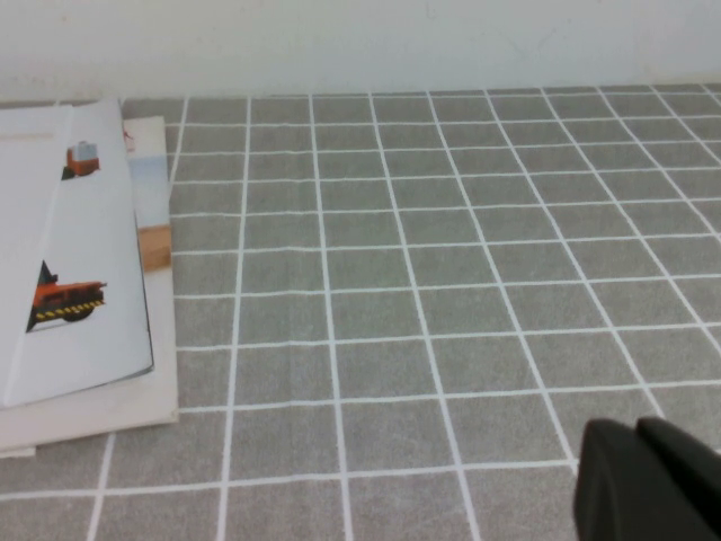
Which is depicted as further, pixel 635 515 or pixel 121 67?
pixel 121 67

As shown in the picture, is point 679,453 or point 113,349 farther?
point 113,349

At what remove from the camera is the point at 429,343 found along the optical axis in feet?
1.127

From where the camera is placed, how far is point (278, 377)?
1.059 ft

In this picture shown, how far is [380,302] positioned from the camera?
0.366 m

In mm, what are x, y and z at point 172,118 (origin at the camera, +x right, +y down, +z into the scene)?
(-139, -125, 514)

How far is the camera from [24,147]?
45.9 cm

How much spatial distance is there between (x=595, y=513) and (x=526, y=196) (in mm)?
363

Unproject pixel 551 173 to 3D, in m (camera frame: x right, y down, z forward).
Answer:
(0.134, -0.079, 0.475)

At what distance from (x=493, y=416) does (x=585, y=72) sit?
37.9 centimetres

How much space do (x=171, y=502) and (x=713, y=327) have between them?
11.08 inches

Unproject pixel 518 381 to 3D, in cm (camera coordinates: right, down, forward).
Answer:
(7.6, 4.5, 32.6)

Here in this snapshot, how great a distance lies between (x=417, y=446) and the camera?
29.5cm

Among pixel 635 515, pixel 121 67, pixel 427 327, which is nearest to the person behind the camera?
pixel 635 515

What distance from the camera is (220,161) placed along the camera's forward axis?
0.472 meters

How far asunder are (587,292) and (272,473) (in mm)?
202

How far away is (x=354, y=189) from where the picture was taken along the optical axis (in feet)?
1.478

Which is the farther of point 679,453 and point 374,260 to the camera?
point 374,260

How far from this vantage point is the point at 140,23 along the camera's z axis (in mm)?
505

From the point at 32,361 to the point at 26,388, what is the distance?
0.054ft

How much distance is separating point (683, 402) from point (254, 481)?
0.654 ft

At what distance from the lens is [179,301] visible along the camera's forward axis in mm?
361

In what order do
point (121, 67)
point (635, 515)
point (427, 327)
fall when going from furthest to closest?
1. point (121, 67)
2. point (427, 327)
3. point (635, 515)
